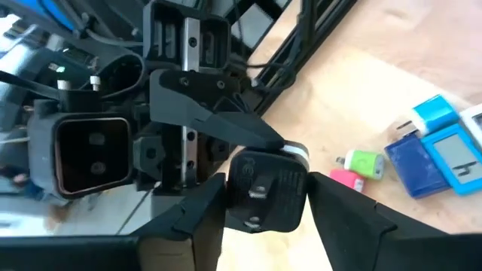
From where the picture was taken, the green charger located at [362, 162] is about 0.28m away.
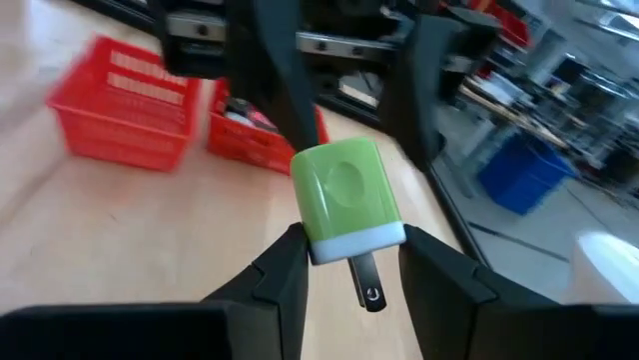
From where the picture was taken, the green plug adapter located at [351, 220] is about 0.09m away.
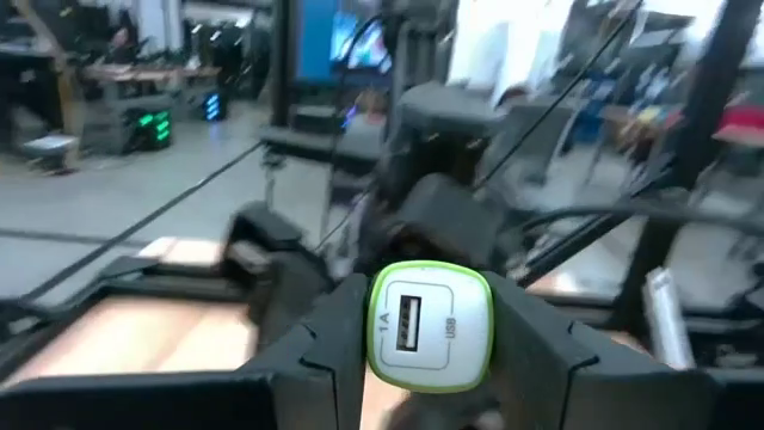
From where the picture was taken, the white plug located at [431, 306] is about 0.09m away.
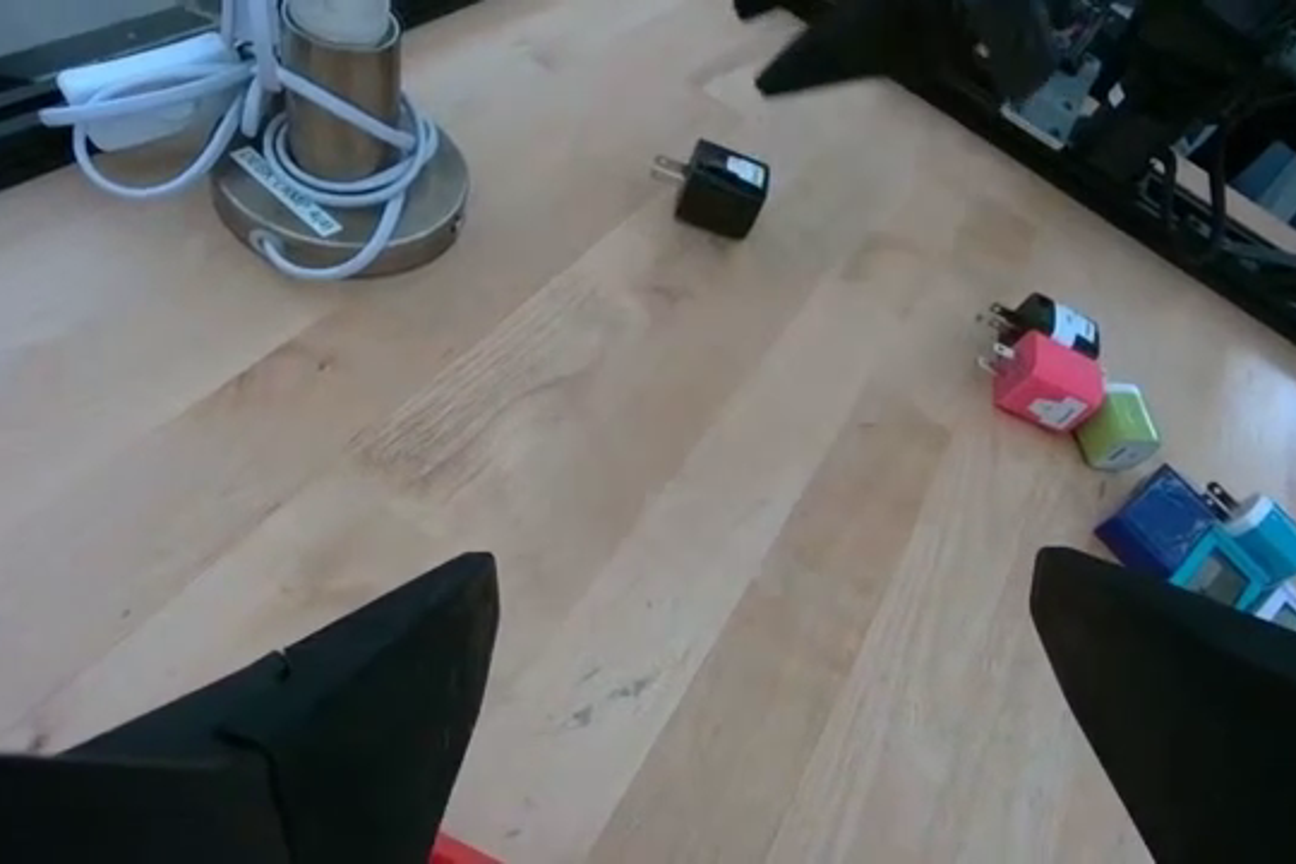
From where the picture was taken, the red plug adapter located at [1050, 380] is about 0.37m away.
